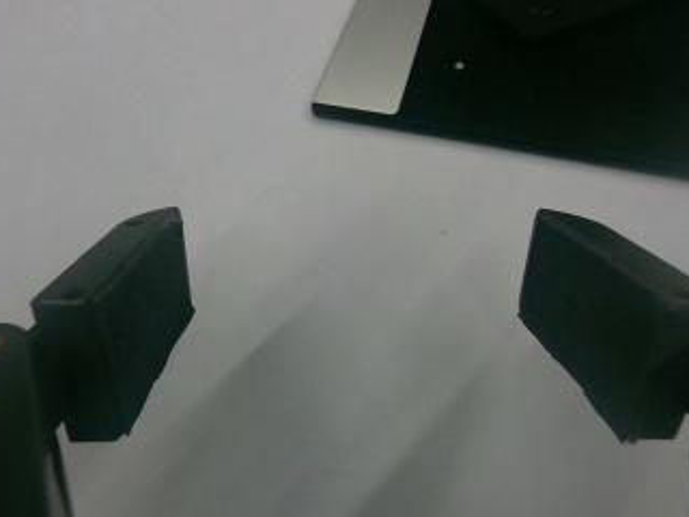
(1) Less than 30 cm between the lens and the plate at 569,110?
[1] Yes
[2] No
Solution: [1]
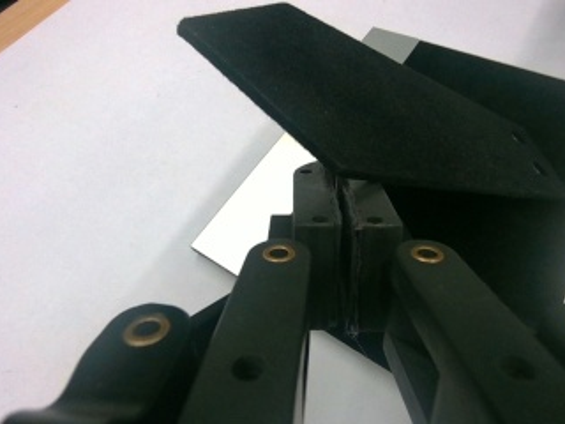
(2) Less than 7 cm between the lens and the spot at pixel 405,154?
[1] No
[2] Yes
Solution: [1]
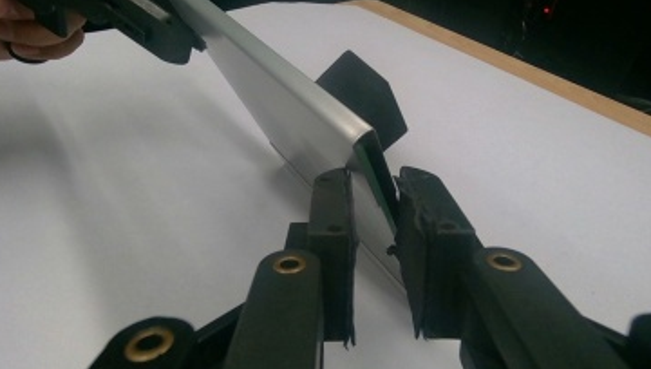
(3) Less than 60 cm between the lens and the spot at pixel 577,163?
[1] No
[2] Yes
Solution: [2]
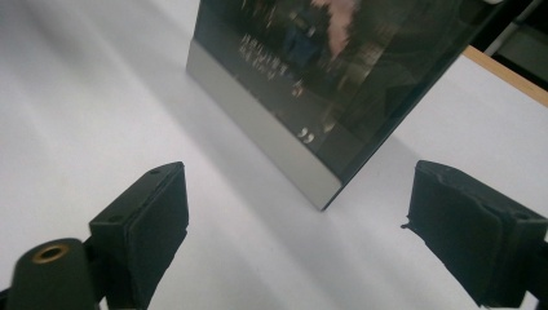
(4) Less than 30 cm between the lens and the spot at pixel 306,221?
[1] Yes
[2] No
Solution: [1]
